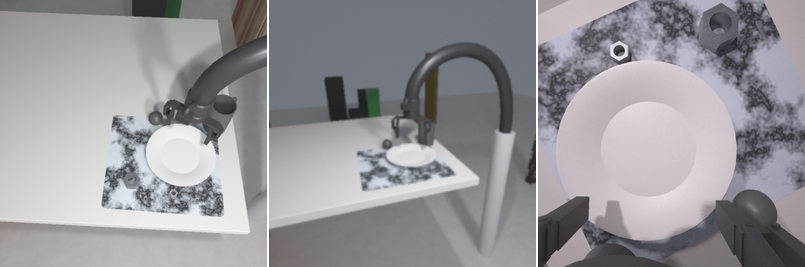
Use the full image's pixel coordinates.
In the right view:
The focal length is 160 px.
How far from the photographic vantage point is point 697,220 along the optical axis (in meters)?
0.178

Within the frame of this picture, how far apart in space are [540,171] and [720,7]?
27.1 cm

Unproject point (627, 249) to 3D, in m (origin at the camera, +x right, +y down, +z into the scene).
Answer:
(-0.051, 0.134, 0.190)

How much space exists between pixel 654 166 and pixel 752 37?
19.4cm

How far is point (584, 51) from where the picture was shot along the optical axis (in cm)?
18.9

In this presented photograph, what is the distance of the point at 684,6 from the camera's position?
19.6 centimetres

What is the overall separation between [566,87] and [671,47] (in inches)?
5.19

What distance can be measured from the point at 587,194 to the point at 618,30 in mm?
188

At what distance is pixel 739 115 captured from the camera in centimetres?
19.9

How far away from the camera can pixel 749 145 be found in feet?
0.653

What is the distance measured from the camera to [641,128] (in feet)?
0.618

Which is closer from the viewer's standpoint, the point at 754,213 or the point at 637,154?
the point at 754,213

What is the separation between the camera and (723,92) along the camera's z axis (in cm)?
19.8

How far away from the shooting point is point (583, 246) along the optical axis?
0.619ft

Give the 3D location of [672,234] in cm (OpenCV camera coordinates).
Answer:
(0.1, 10.8, 17.7)
